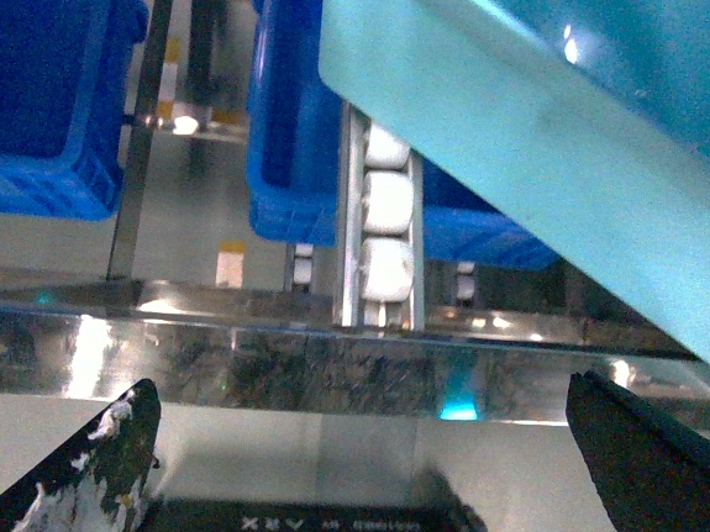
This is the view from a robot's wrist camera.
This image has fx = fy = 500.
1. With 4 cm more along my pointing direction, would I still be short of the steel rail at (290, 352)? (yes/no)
Yes
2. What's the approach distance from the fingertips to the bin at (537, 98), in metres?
0.105 m
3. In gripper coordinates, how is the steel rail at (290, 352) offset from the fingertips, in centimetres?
Left by 2.3 cm; down by 7.1 cm; forward by 10.2 cm
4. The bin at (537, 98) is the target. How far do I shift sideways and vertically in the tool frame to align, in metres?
Right by 0.066 m; up by 0.039 m
